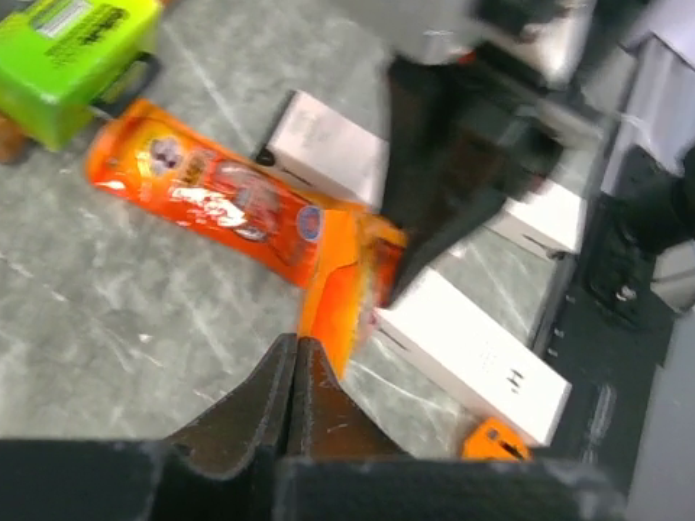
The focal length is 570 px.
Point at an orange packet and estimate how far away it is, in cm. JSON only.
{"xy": [146, 158], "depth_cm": 36.8}
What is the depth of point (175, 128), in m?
0.384
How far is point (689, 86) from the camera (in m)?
0.685
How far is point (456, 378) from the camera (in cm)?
40.3
